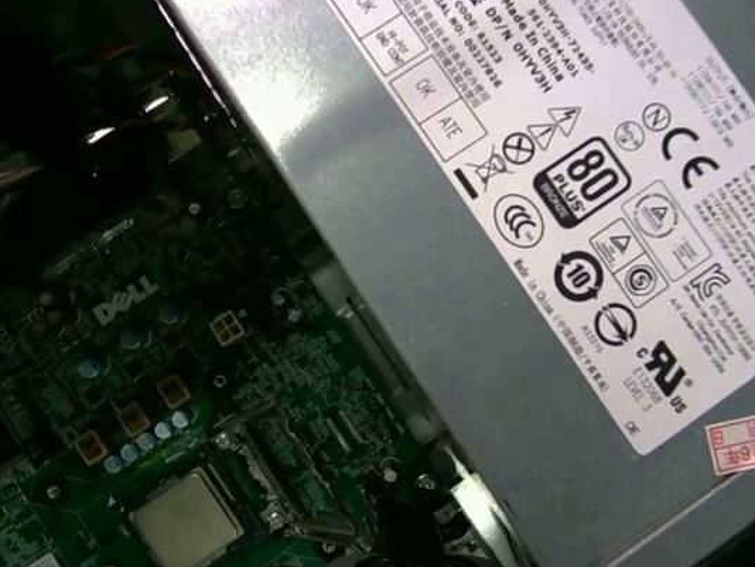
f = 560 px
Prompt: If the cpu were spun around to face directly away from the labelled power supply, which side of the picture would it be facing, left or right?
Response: Left.

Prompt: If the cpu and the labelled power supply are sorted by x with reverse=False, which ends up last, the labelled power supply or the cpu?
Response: The labelled power supply.

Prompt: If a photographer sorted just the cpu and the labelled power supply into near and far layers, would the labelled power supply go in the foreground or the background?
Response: The foreground.

